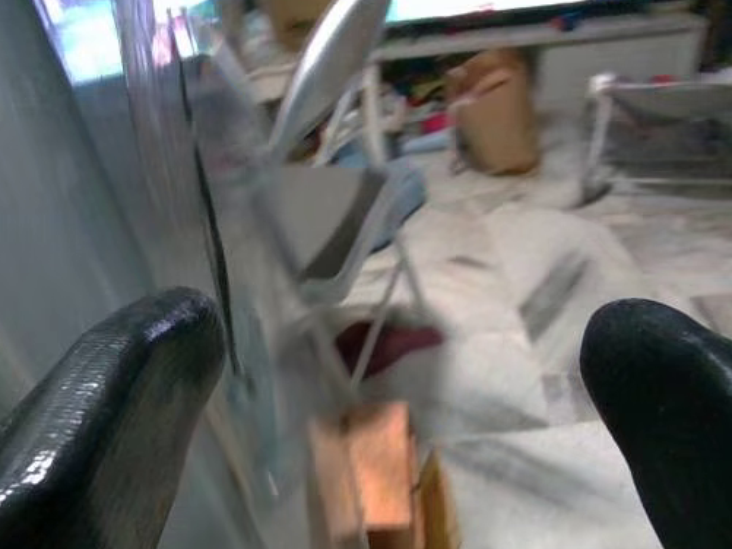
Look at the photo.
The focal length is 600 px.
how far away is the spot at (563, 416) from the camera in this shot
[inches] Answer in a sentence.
Measured from the camera, the spot at (563, 416) is 42.0 in away.
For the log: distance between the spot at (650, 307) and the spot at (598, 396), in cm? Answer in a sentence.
The distance from the spot at (650, 307) to the spot at (598, 396) is 1.8 cm.
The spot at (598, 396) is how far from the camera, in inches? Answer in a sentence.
The spot at (598, 396) is at a depth of 3.9 in.
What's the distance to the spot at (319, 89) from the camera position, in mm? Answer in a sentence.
From where the picture was taken, the spot at (319, 89) is about 765 mm away.
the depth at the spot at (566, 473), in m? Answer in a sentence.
The camera is separated from the spot at (566, 473) by 0.971 m.
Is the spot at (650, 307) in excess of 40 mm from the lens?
Yes
